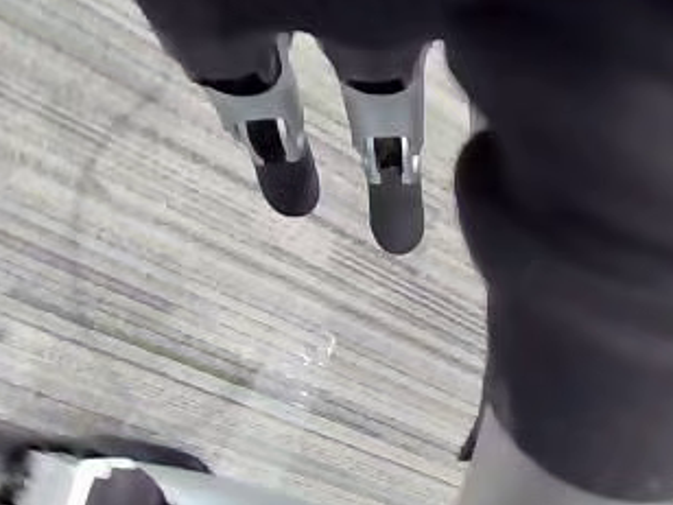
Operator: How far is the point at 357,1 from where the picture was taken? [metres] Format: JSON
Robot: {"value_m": 0.081}
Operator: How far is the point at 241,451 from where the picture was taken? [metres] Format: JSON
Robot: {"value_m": 0.593}
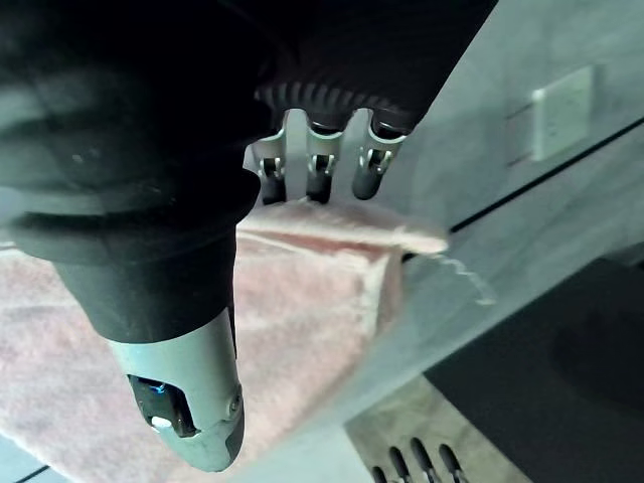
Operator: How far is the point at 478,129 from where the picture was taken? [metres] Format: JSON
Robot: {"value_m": 0.312}
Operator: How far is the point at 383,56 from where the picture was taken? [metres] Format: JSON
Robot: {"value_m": 0.070}
